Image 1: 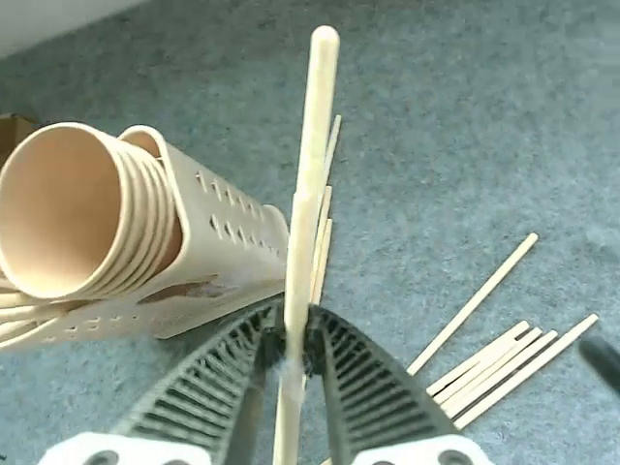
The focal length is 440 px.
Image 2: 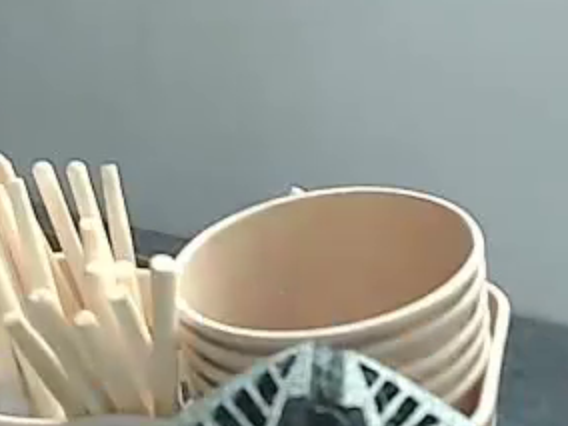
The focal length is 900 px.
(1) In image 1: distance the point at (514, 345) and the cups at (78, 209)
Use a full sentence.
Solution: In the real scene, the point at (514, 345) and the cups at (78, 209) are separated by 10.7 inches, point to point.
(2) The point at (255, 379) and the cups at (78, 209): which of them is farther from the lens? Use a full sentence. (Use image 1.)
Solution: Between the point at (255, 379) and the cups at (78, 209), the one lying at greater depth is the cups at (78, 209).
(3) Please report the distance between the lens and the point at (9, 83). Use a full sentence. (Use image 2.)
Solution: In camera coordinates, the point at (9, 83) has a depth of 27.7 inches.
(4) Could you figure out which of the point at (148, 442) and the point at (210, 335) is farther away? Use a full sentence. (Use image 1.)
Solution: Of the point at (148, 442) and the point at (210, 335), the one farther from the camera is the point at (210, 335).
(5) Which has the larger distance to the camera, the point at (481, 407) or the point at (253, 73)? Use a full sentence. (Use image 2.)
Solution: Between the point at (253, 73) and the point at (481, 407), the one that lies farther from the camera is the point at (253, 73).
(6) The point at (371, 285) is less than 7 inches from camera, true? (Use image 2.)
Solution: no
